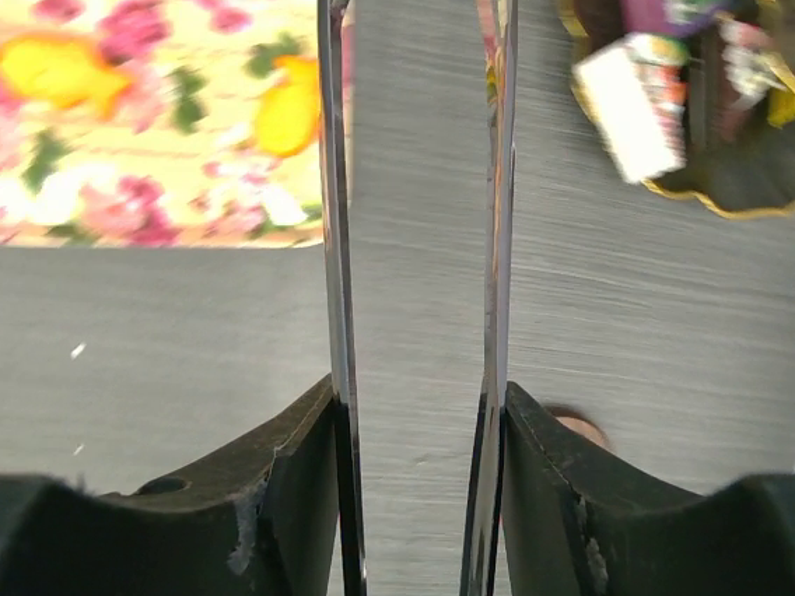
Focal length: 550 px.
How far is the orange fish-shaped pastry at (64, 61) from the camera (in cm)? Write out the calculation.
True size ≈ 3.8 cm
Endpoints: (55, 106), (70, 35)
Size in the image = sqrt((70 - 55)^2 + (106 - 35)^2) = 73 px
Distance = focal length * true size / size in the image = 550 * 3.8 / 73 = 28.6 cm
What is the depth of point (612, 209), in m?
0.36
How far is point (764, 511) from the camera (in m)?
0.04
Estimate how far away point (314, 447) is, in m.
0.10
